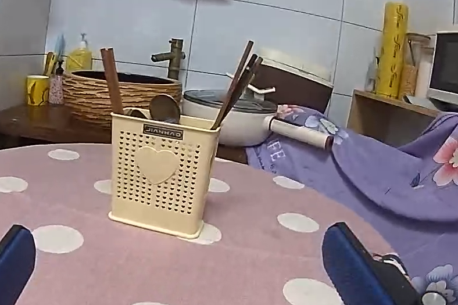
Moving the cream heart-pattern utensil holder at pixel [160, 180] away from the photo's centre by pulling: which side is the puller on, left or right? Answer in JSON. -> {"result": "left"}
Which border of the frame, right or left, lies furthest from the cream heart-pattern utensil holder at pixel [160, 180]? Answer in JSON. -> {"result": "right"}
